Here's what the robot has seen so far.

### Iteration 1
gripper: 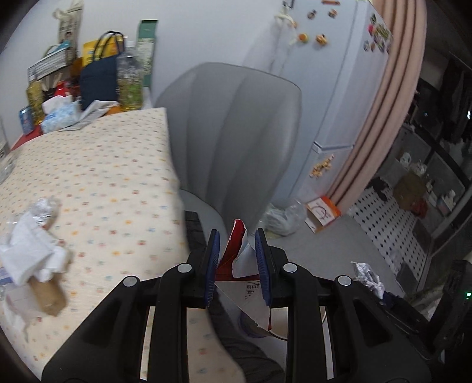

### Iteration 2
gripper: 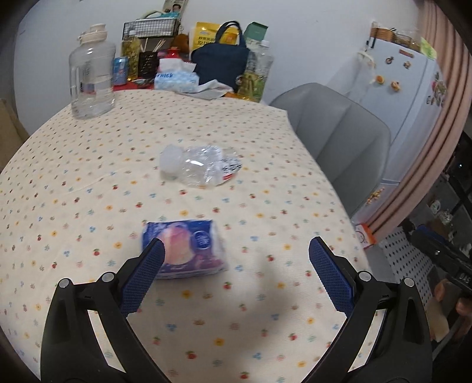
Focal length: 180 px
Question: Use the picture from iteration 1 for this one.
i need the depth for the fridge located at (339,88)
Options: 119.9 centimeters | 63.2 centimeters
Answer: 63.2 centimeters

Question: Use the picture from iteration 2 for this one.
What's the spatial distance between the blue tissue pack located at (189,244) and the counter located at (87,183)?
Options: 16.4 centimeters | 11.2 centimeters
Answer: 16.4 centimeters

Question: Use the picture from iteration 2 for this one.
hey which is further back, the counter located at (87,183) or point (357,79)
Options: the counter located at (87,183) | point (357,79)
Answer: point (357,79)

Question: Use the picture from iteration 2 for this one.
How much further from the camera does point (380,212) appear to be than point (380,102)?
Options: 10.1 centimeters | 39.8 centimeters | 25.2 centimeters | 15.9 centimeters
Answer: 39.8 centimeters

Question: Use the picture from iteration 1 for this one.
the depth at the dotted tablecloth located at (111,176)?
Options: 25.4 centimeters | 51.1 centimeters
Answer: 25.4 centimeters

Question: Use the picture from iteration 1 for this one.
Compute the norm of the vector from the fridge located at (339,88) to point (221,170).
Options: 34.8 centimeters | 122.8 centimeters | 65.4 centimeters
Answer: 65.4 centimeters

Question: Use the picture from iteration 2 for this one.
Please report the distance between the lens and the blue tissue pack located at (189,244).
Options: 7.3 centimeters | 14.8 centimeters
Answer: 14.8 centimeters

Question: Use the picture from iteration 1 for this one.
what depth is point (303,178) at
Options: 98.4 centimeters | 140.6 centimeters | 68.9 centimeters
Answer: 98.4 centimeters

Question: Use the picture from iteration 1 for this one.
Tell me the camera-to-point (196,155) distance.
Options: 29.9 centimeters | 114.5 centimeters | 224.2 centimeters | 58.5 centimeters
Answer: 58.5 centimeters

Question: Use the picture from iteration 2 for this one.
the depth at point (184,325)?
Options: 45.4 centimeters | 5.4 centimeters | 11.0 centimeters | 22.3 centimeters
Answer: 11.0 centimeters

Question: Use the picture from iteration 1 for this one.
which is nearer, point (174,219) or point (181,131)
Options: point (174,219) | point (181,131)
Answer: point (174,219)

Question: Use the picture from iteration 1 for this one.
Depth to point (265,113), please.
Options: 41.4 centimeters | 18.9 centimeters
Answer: 41.4 centimeters

